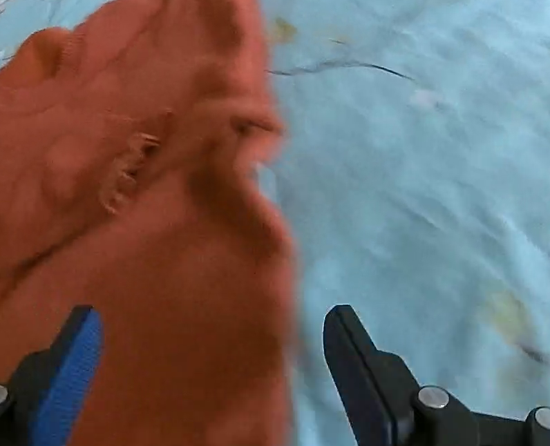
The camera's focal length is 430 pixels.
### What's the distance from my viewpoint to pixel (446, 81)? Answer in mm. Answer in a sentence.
From the lens, pixel (446, 81) is about 173 mm away.

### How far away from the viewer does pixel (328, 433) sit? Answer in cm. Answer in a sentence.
The camera is separated from pixel (328, 433) by 12.5 cm.

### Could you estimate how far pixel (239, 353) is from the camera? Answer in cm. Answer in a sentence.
From where the picture was taken, pixel (239, 353) is about 14.5 cm away.

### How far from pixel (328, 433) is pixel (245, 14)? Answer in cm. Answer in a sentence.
Between pixel (245, 14) and pixel (328, 433), the distance is 23.9 cm.

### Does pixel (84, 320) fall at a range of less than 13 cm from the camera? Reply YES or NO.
YES.

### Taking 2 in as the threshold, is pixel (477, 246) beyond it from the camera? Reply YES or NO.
YES.

